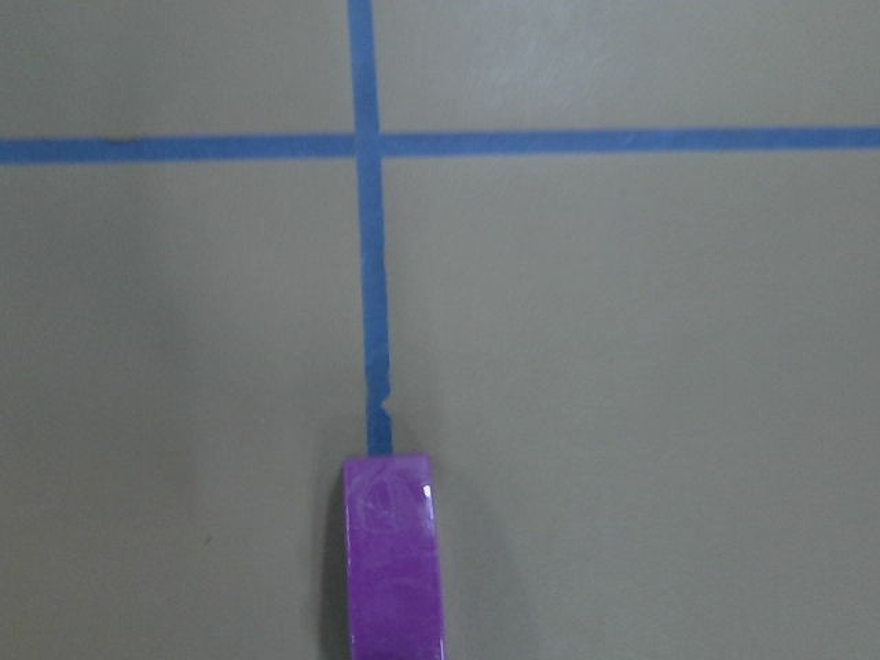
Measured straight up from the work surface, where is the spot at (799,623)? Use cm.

Its height is 0.0 centimeters.

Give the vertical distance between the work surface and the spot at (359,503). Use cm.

It's 2.8 centimeters up.

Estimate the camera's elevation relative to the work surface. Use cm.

It's 25.3 centimeters up.

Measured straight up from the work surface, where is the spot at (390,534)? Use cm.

It's 3.1 centimeters up.

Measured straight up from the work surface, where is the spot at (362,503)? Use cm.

It's 2.8 centimeters up.

